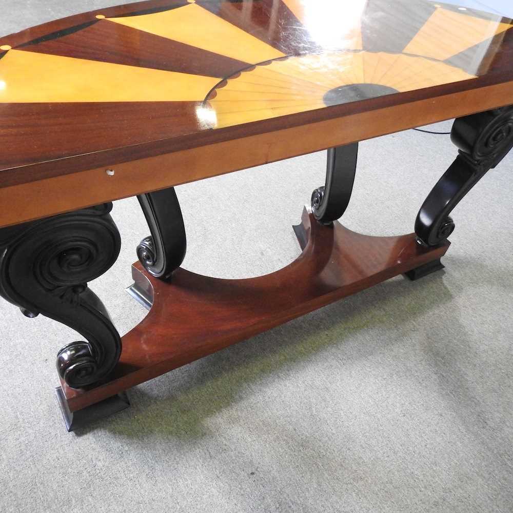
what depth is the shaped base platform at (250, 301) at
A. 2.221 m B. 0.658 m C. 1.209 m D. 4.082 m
A
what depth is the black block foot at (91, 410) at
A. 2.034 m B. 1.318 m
A
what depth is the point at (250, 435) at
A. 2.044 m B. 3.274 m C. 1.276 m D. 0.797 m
A
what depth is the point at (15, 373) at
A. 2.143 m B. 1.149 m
A
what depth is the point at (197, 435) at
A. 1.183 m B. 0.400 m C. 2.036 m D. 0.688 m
C
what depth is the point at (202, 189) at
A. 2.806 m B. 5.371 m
A
